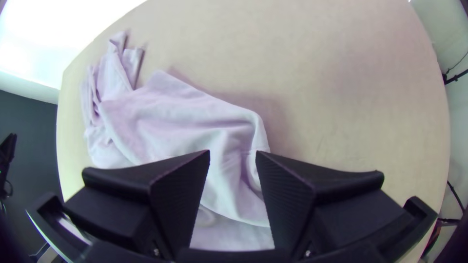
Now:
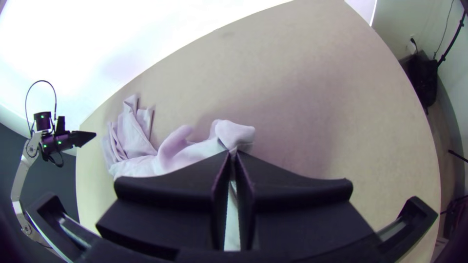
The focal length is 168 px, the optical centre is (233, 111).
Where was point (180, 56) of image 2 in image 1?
out of view
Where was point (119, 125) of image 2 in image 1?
[100, 70]
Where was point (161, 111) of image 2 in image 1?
[153, 52]
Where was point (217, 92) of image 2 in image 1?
[236, 32]
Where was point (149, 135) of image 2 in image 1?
[134, 81]
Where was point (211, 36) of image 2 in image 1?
out of view
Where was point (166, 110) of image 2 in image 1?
[160, 50]
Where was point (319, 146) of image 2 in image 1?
[362, 131]
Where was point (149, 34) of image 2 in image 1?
out of view
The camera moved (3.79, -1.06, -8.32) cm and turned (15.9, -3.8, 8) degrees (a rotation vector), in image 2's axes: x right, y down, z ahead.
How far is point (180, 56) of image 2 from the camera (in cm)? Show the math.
In image 1: out of view, so can't triangulate
Depth ≈ 40.0 cm
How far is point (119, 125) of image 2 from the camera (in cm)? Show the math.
In image 1: (100, 70)
Lens distortion: too large to triangulate
Depth ≈ 39.8 cm
